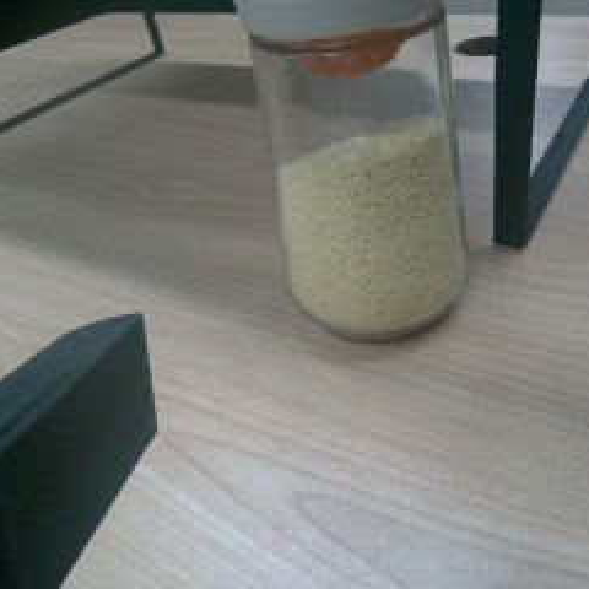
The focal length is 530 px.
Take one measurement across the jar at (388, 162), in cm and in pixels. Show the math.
Actual size ≈ 5.1 cm
Endpoints: (278, 172), (454, 157)
Size in pixels = sqrt((454 - 278)^2 + (172 - 157)^2) = 177 px
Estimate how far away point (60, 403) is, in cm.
6.5
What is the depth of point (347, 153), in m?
0.14
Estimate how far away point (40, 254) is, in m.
0.25
